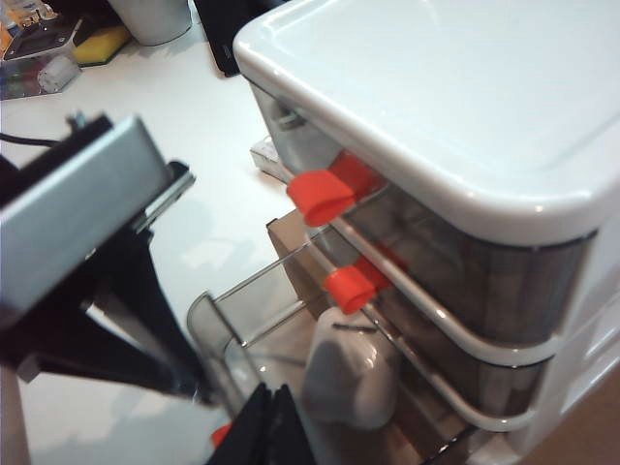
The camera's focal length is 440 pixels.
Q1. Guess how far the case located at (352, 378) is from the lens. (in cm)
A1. 20.2

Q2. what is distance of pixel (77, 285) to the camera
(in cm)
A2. 18.9

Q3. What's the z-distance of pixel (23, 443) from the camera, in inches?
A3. 13.7

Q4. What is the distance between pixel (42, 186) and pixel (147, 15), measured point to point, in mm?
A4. 862

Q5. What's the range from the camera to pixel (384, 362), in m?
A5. 0.202

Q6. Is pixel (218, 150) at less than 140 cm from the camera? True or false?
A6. true

